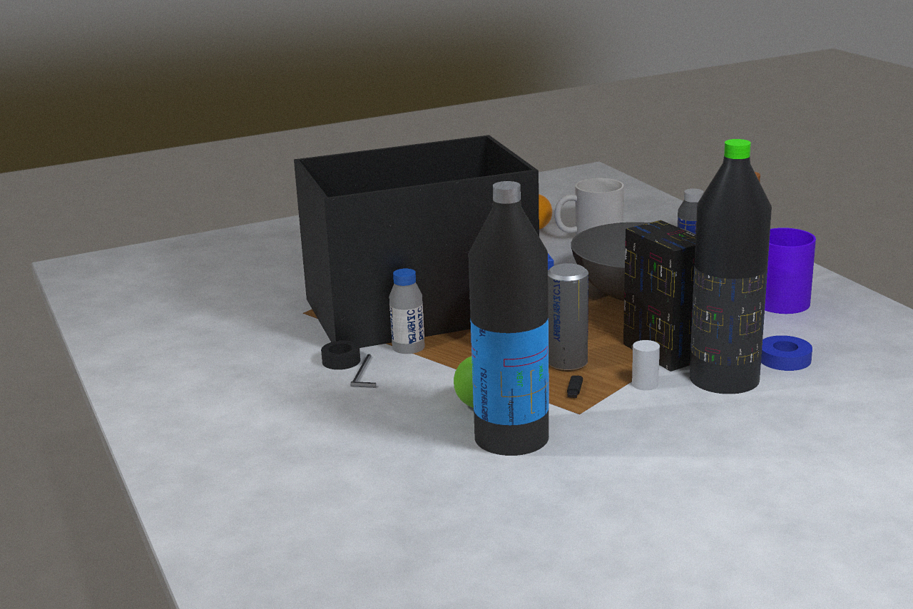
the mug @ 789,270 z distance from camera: 1.7 m
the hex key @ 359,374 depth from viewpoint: 1.6 m
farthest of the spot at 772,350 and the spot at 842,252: The spot at 842,252
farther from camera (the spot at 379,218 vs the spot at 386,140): The spot at 386,140
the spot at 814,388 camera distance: 1.5 m
